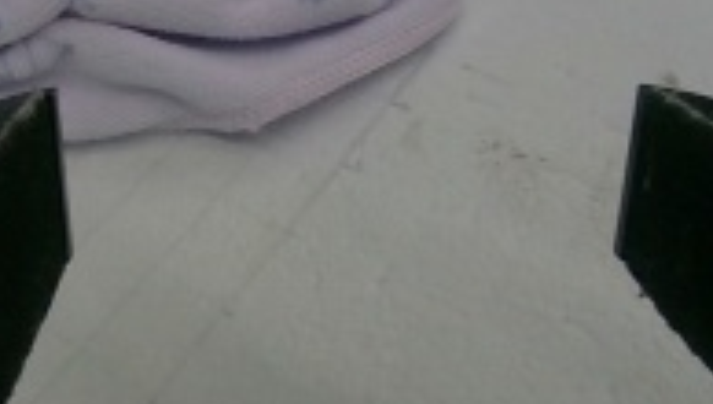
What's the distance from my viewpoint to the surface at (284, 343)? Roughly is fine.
~7 in
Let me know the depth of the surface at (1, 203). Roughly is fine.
~3 in
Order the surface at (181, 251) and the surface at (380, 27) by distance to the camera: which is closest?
The surface at (181, 251)
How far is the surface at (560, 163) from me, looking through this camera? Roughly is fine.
~8 in
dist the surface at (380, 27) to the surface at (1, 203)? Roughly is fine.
~6 in
